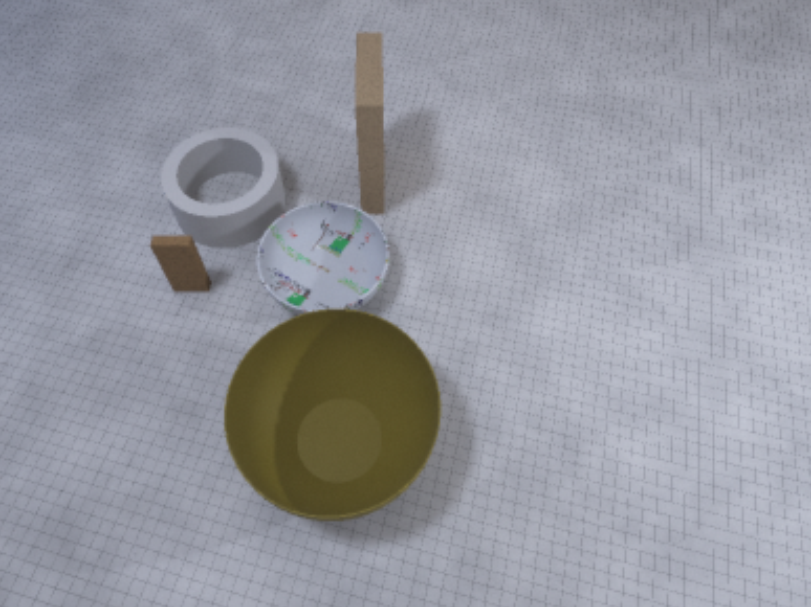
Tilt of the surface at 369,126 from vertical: 0°
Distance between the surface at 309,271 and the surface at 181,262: 0.106 metres
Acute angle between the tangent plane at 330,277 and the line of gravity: 90°
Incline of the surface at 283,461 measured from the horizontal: 45°
